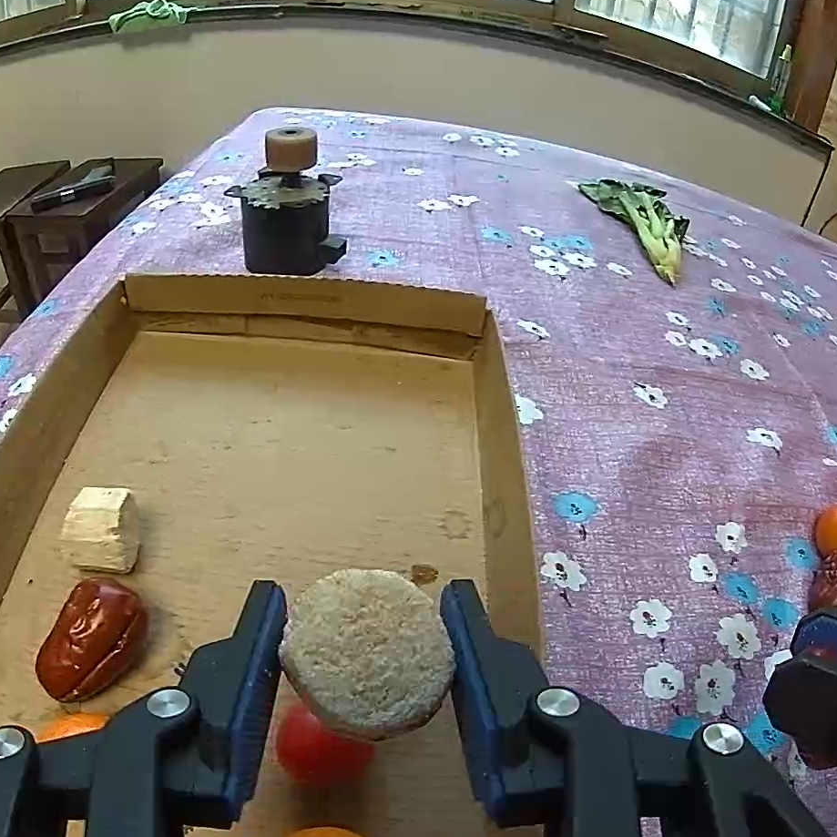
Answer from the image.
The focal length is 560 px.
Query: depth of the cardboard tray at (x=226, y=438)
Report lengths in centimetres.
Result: The depth is 25.3 centimetres.
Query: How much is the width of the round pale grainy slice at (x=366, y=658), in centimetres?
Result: It measures about 2.9 centimetres.
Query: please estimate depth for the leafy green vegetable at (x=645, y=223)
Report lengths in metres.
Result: The depth is 0.430 metres.
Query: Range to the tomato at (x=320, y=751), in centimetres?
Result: The depth is 14.3 centimetres.
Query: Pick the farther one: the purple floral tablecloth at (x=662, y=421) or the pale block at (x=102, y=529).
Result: The purple floral tablecloth is further away.
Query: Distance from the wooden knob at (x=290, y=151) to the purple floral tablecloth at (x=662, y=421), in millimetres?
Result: Roughly 267 millimetres in a straight line.
